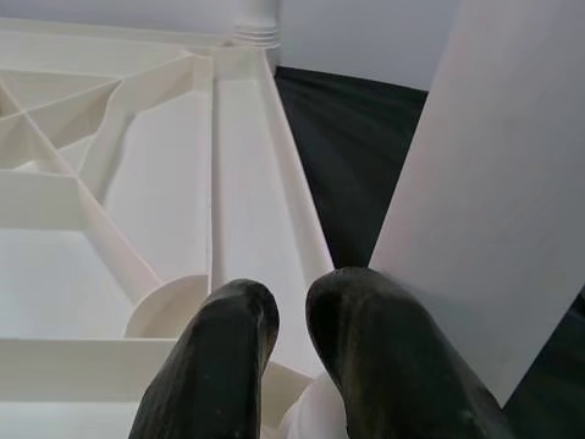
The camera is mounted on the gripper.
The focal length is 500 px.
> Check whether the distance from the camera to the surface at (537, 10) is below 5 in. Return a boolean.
True
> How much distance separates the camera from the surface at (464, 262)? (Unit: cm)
Roughly 8.0 cm from the viewpoint.
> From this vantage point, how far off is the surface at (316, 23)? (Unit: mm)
484 mm or so.
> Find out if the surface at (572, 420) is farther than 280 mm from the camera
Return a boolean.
False
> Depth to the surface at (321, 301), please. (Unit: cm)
The surface at (321, 301) sits about 8.9 cm away.
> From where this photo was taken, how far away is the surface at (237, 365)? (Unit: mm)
Somewhere near 66 mm.
